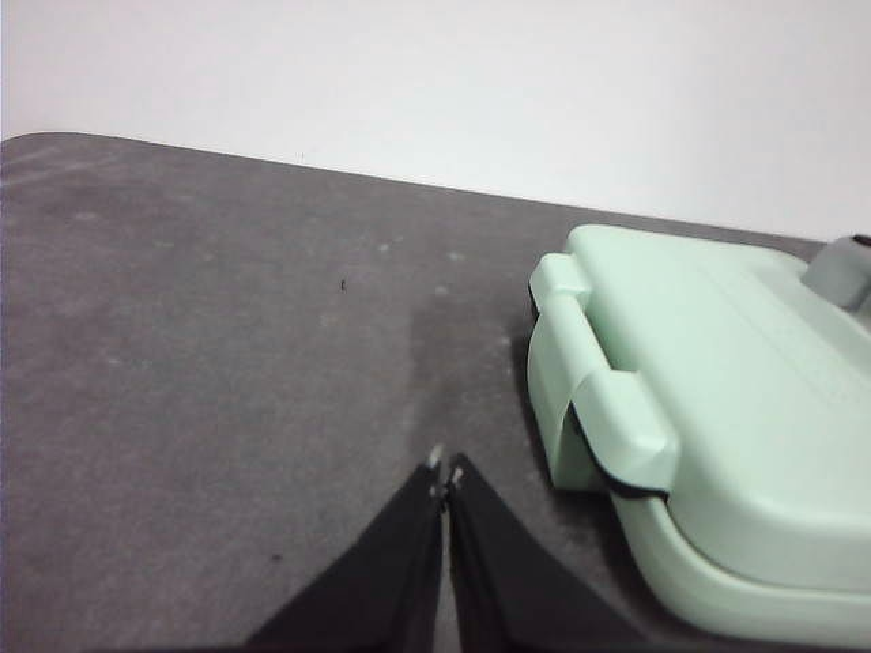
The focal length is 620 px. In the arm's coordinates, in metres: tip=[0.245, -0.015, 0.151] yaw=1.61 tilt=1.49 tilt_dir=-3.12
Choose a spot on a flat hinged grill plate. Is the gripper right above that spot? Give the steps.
Flat hinged grill plate: at (721, 395)
Spot straight below the gripper: below the image
Error right in the image ≈ 0.115 m
Error up in the image ≈ 0.112 m
Image right, in the arm's axes = (cos(yaw), sin(yaw)) = (cos(1.61), sin(1.61)) = (-0.039, 0.999)
Image up, in the arm's axes = (-sin(yaw), cos(yaw)) = (-0.999, -0.039)
Move = error right × image right + error up × image up = 0.115 × (-0.039, 0.999) + 0.112 × (-0.999, -0.039) = (-0.116, 0.111) m
New position = tip + move = (0.245, -0.015) + (-0.116, 0.111) = (0.129, 0.096) m
Distance to move = √((-0.116)² + 0.111²) = 0.161 m
Lined up (within 0.02 m)? 0.161 ≥ 0.02, so no
